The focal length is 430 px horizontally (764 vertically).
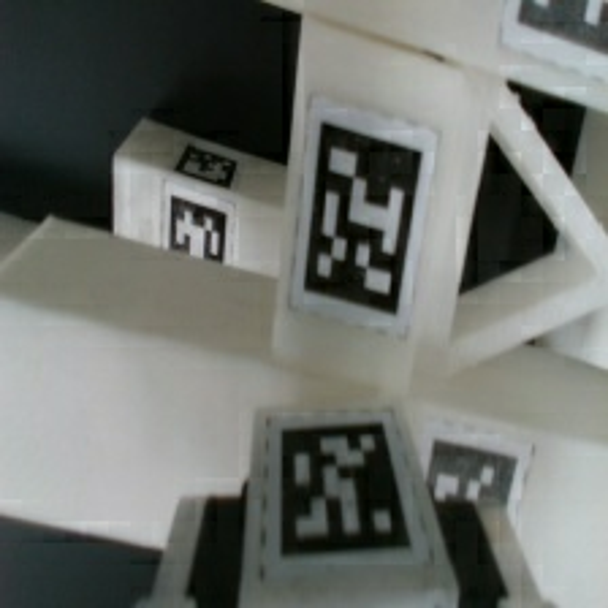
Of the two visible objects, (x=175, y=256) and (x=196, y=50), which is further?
(x=196, y=50)

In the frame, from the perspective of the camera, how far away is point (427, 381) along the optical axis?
10.1cm

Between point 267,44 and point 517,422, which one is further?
point 267,44

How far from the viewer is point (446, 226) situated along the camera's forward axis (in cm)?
9.6

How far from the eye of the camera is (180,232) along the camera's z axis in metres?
0.158

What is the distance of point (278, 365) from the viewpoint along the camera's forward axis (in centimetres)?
9.2

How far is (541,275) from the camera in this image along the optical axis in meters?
0.108

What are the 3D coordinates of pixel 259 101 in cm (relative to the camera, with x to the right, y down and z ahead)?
(-2.0, -4.6, 17.7)

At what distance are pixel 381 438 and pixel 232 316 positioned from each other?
0.136 feet

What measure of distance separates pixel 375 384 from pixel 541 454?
4.0cm

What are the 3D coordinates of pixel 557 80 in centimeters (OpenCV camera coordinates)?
(4.7, -2.3, 8.2)

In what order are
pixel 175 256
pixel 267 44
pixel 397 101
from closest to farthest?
pixel 397 101, pixel 175 256, pixel 267 44

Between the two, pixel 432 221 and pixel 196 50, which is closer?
pixel 432 221

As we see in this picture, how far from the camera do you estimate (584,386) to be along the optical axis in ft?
0.378

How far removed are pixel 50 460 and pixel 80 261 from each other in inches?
1.02

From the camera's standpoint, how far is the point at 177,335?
9.2 cm

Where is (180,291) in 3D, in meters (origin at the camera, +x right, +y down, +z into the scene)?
(-0.031, -0.001, 0.102)

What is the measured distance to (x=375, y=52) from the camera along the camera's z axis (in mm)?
80

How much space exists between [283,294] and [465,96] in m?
0.044

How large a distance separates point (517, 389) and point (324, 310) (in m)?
0.052

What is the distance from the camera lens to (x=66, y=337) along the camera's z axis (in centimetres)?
8.9

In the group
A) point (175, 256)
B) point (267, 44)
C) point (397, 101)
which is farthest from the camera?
point (267, 44)

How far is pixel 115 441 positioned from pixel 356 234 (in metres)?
0.058
